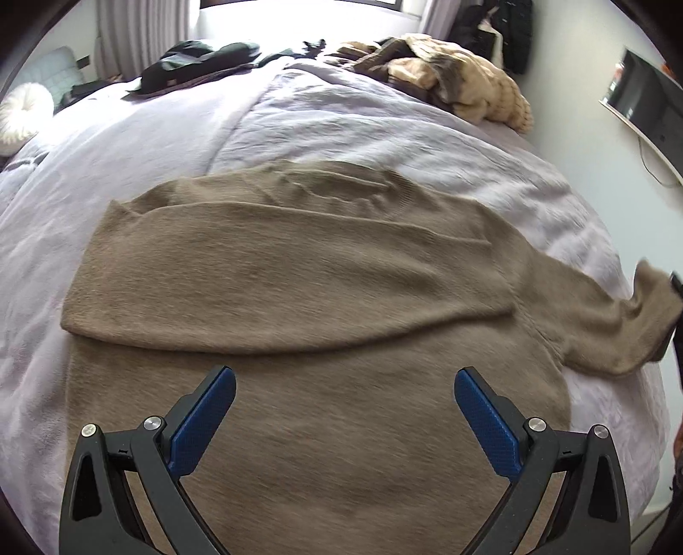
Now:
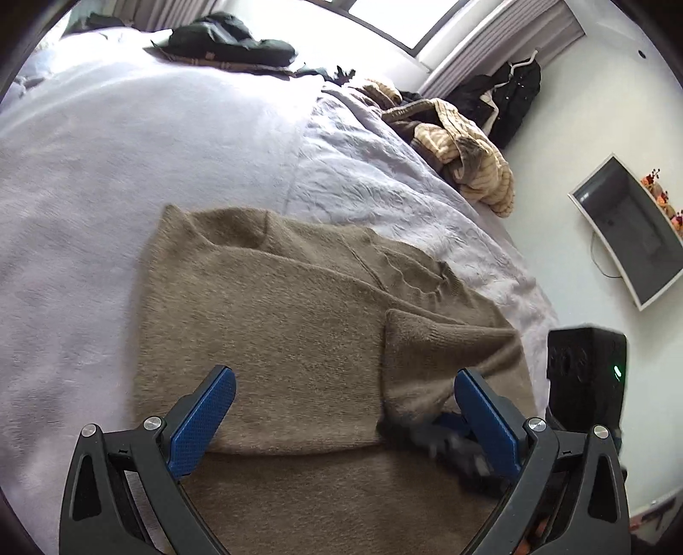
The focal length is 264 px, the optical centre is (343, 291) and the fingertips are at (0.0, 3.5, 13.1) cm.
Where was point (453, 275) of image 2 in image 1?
[404, 180]
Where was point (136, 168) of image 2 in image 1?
[102, 187]
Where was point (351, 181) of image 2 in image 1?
[277, 129]
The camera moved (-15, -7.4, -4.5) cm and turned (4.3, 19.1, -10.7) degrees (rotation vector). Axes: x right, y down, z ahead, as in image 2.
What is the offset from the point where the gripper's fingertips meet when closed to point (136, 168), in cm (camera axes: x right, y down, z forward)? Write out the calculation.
Match in image 1: (102, 187)
Lens distortion: too large to triangulate
Estimated depth: about 15.6 cm
Right of the camera: about -17.8 cm
Down from the camera: about -10.5 cm
Offset = (right, down, depth) - fingertips = (-17.8, -10.5, 15.6) - (0.0, 3.5, 13.1) = (-17.8, -14.0, 2.5) cm
Would the fingertips close on that exact spot? no
